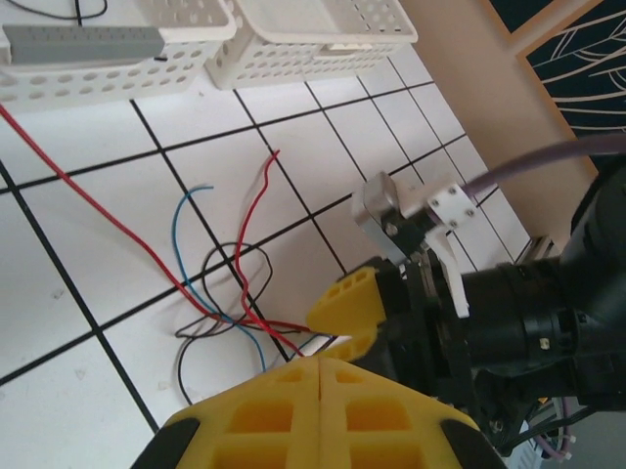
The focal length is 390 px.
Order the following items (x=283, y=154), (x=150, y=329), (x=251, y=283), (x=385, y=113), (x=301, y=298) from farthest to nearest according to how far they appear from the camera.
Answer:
(x=385, y=113)
(x=283, y=154)
(x=301, y=298)
(x=251, y=283)
(x=150, y=329)

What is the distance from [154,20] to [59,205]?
0.19 meters

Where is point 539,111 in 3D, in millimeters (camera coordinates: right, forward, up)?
(360, 605, 197)

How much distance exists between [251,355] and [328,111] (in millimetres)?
282

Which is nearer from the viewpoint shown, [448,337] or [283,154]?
[448,337]

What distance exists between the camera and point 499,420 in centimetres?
39.1

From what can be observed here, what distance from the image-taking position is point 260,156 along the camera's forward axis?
354 mm

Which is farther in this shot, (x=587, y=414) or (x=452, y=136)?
(x=452, y=136)

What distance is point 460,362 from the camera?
182 millimetres

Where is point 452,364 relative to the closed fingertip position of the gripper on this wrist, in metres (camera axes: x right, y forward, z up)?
(0.066, 0.089, -0.027)

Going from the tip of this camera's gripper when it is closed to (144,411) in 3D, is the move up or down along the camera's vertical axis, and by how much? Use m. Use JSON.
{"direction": "down", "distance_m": 0.070}

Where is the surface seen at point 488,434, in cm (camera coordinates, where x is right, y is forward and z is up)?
(17.6, 38.1, -19.7)

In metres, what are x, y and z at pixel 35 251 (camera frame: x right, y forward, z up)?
(-0.163, 0.226, -0.009)

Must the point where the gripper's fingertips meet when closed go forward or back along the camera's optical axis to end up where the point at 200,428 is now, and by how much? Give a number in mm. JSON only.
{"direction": "back", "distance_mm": 32}

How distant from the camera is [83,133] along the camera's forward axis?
0.879ft

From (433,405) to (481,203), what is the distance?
555 mm

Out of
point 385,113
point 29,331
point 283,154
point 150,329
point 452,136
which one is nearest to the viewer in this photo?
point 29,331

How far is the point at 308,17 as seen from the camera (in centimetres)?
47.9

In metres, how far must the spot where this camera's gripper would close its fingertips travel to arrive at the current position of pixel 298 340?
0.22

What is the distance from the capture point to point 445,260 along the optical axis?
194 millimetres

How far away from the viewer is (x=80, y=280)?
23.4cm

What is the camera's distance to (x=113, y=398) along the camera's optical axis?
22.2 centimetres

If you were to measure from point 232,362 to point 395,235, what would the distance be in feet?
0.50

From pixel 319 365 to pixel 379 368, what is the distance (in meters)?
0.12

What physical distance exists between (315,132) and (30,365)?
31.4 centimetres

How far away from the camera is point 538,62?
58.2 centimetres

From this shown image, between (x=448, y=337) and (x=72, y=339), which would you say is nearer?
(x=448, y=337)
